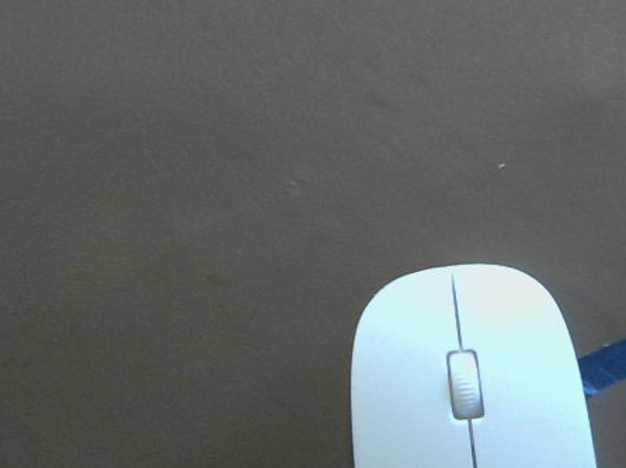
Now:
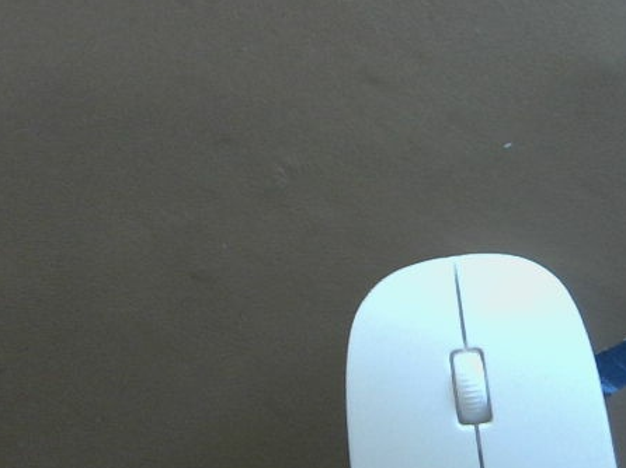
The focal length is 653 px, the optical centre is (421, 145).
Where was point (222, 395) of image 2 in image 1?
[232, 392]
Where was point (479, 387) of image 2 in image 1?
[472, 385]
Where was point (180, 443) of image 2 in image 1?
[191, 436]
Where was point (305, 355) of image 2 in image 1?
[310, 355]
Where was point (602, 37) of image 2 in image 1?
[589, 69]
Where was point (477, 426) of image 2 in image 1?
[471, 421]
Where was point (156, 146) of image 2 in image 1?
[177, 158]
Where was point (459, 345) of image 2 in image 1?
[455, 347]
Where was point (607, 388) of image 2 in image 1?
[588, 390]
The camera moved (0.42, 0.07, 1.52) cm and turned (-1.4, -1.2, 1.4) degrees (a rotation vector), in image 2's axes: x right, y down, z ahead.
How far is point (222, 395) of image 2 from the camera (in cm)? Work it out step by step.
Match in image 1: (232, 392)
Lens distortion: small
Corrected for the turn = (232, 392) rotated by (1.4, 1.2, -1.4) degrees = (254, 377)
Shift in x = 254 - 222 = 32 px
Pixels from centre = 254 - 421 = -167 px
Depth = (focal length * move right - pixels from centre * move ahead) / shift = (653 * 0.42 - (-167) * 1.52) / 32 = (274.26 - (-253.84)) / 32 = 528.1 / 32 = 16.5 cm
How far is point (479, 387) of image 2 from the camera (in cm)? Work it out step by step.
Match in image 1: (472, 385)
Lens distortion: small
Corrected for the turn = (472, 385) rotated by (1.4, 1.2, -1.4) degrees = (491, 366)
Shift in y = 366 - 387 = -21 px
Pixels from centre = 366 - 145 = 221 px
Depth = (focal length * move down - pixels from centre * move ahead) / shift = (653 * 0.07 - 221 * 1.52) / (-21) = (45.71 - 335.92) / (-21) = -290.21 / (-21) = 13.8 cm
